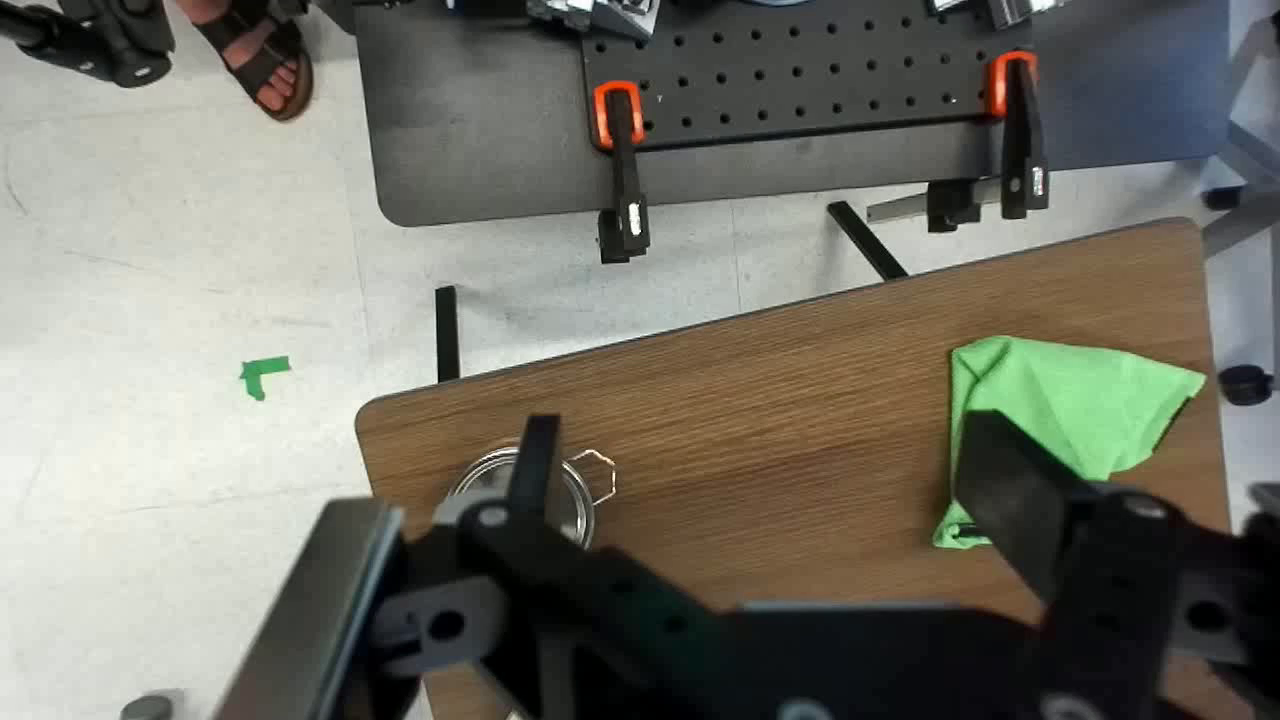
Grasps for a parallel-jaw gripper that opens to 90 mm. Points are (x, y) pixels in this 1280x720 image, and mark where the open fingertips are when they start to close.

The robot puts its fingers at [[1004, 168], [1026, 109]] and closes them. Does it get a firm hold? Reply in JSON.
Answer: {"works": false, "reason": "too_narrow"}

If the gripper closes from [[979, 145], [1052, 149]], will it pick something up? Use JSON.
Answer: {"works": true}

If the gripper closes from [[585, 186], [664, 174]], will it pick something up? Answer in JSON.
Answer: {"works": true}

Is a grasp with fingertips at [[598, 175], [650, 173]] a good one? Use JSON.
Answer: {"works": true}

